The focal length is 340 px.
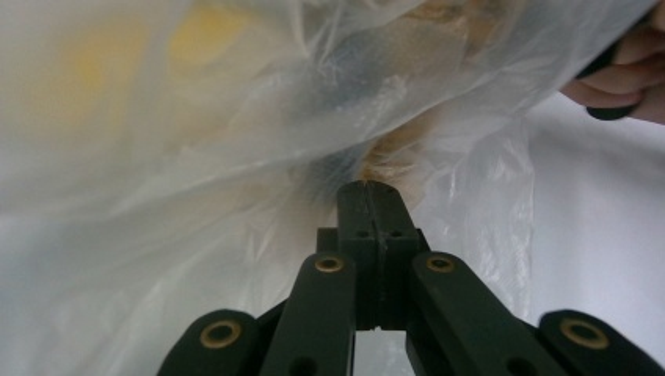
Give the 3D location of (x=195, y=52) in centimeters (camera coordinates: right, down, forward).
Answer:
(-7.0, -6.9, 17.2)

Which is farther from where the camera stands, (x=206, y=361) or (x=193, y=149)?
(x=193, y=149)

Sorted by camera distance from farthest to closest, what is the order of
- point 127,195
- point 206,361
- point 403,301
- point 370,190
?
point 127,195 → point 370,190 → point 403,301 → point 206,361

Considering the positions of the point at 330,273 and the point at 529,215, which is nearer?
the point at 330,273

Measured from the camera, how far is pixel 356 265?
79 mm

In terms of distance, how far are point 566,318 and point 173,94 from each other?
0.176 metres

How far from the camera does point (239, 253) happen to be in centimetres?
15.8

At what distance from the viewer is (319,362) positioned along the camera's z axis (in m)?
0.048

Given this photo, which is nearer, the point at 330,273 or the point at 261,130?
the point at 330,273

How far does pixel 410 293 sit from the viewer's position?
7.6 centimetres

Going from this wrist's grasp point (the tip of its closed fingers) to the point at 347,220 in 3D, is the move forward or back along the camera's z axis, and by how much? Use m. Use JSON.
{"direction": "back", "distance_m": 0.026}

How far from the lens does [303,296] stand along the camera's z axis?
0.061 meters

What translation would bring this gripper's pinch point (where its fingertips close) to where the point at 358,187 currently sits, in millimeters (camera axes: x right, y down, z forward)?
(-1, -8, 2)

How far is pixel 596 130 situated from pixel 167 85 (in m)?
0.283

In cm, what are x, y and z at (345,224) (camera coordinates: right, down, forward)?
(0.3, 0.9, 8.5)

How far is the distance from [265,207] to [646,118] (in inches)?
8.06

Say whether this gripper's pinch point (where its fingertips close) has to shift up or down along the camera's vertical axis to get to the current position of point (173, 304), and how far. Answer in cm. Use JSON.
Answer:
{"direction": "down", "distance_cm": 4.2}

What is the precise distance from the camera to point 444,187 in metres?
0.176

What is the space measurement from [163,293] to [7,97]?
115mm

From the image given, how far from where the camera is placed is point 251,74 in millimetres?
162

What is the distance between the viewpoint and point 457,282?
6.5cm

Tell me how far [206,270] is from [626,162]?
0.270 m

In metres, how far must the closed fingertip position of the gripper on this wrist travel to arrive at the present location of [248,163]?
0.064

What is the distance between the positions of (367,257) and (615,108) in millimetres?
177

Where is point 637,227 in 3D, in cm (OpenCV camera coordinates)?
(17.1, 2.2, 18.9)

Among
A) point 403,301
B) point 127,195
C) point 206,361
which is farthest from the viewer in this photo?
point 127,195

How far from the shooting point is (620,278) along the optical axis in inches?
6.52
